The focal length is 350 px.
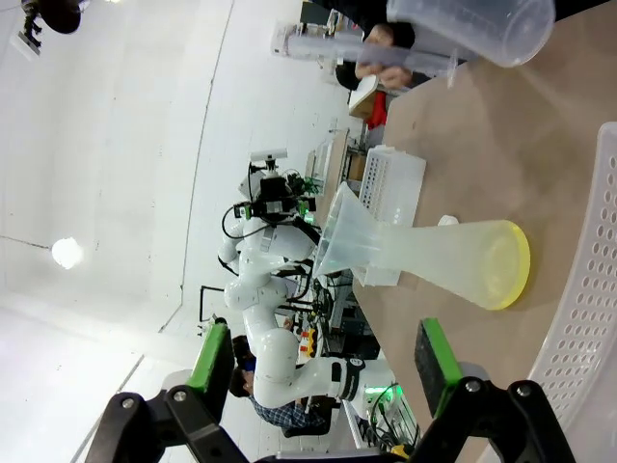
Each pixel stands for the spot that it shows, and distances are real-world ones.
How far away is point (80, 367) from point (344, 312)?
3.054 metres

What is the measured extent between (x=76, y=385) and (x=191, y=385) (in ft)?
12.871

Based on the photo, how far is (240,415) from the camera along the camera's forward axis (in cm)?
262.4

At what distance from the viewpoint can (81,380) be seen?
292.4 cm

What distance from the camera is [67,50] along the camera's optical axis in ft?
11.579

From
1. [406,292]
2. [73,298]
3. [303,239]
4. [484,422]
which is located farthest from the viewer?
[73,298]

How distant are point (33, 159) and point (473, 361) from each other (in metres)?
5.659

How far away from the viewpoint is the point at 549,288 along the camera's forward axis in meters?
0.291

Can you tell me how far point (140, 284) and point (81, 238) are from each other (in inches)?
44.43

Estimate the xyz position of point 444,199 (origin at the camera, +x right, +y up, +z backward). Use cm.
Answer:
(22.8, 6.5, -55.9)

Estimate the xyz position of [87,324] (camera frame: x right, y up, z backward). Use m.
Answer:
(-2.875, -1.124, -3.789)

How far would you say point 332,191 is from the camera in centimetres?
189.1

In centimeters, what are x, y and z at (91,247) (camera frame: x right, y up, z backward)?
(-318.8, -14.4, -441.4)

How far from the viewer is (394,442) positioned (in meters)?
0.799

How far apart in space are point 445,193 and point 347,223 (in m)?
0.287

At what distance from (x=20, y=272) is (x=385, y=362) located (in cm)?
596.4

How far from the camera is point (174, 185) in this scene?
4276 millimetres

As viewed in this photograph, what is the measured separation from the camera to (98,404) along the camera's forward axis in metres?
2.741

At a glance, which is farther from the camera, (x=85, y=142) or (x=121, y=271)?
(x=121, y=271)

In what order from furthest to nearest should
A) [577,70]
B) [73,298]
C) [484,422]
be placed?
[73,298] > [577,70] > [484,422]

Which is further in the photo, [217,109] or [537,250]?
[217,109]

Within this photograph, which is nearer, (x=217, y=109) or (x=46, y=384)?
(x=46, y=384)

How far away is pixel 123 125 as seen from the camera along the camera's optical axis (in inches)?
155.94
